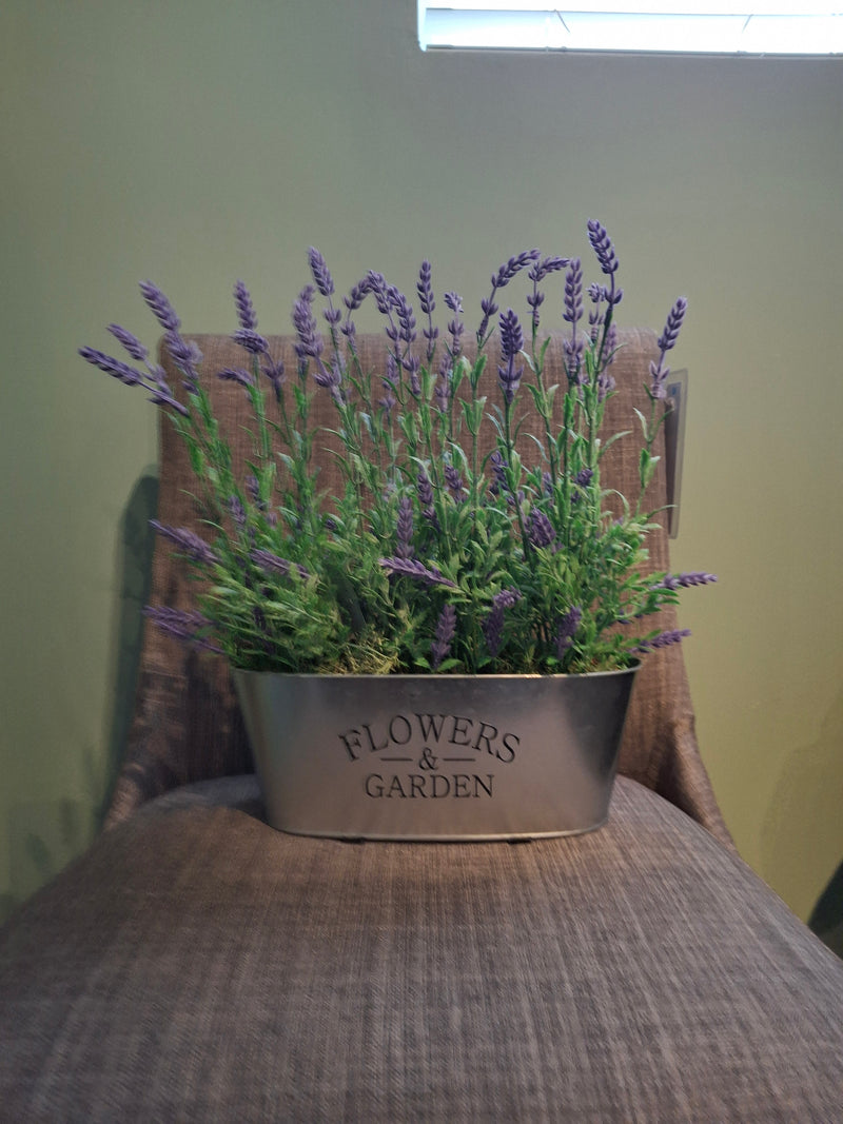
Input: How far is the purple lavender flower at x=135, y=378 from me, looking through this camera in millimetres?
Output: approx. 869 mm
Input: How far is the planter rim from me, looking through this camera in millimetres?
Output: approx. 875 mm
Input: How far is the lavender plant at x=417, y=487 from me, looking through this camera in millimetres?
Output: approx. 884 mm
